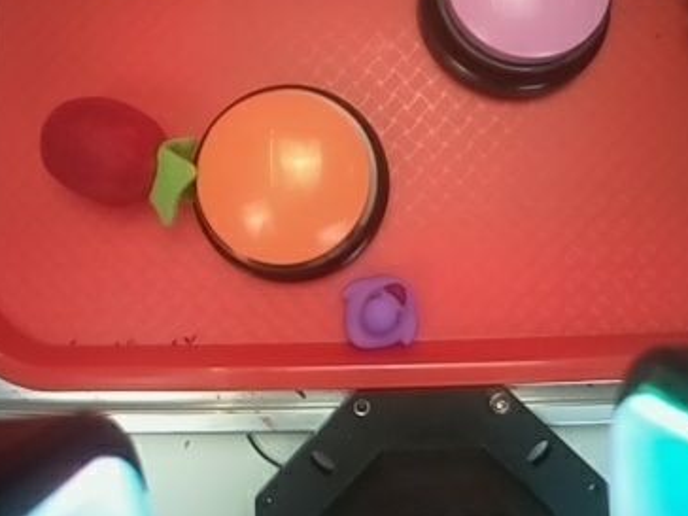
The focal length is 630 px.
(1) Compute the depth of the spot at (33, 150) in camera coordinates.
Solution: Maybe 29.4 cm.
(2) What distance separates the spot at (131, 356) from the camera?
Solution: Estimated at 28.6 cm.
(3) distance the spot at (611, 95) and the spot at (33, 150)
Solution: roughly 27.4 cm
(4) Camera-to-spot at (611, 95) range?
Solution: It's 28.3 cm away.
(5) Using depth, how far is the spot at (220, 91) from the spot at (539, 89)?
Solution: Approximately 14.8 cm.
(6) Distance from camera to the spot at (212, 21): does it exceed 21 cm? Answer yes or no.
Solution: yes
(7) Straight-line distance, the spot at (212, 21) to the spot at (131, 356)?
Solution: Best guess: 15.9 cm.
(8) How far from the camera would you say the spot at (539, 89) is?
Solution: Its depth is about 27.9 cm.
